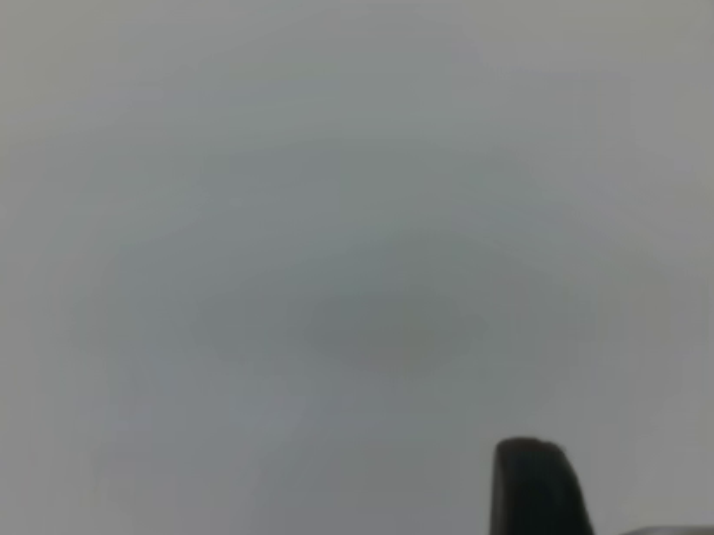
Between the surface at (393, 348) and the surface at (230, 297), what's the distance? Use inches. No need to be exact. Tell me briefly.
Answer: They're about 3 in apart.
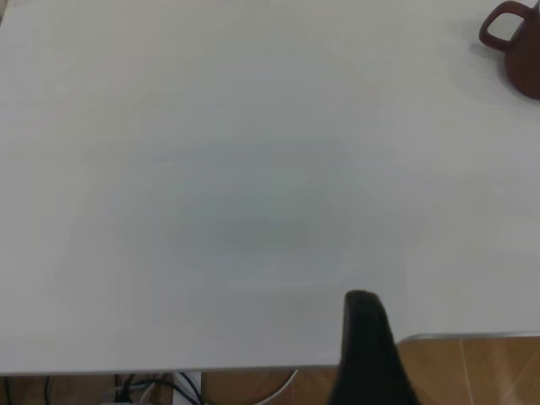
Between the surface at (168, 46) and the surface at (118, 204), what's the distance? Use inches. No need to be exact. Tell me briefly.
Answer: They're about 8 in apart.
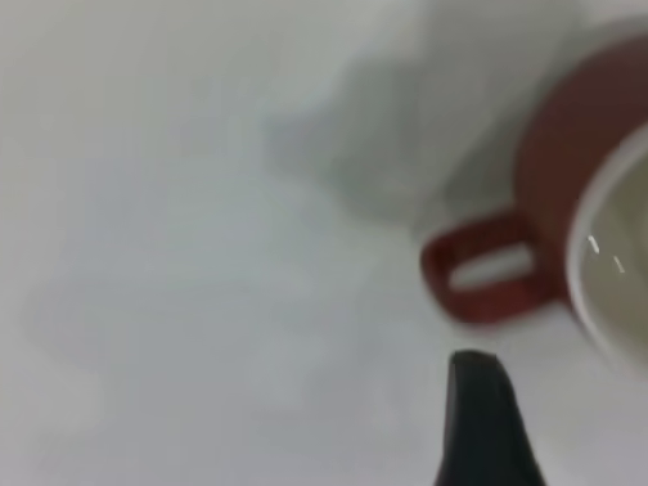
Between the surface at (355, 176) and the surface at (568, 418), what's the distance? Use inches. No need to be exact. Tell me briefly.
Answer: They're about 5 in apart.
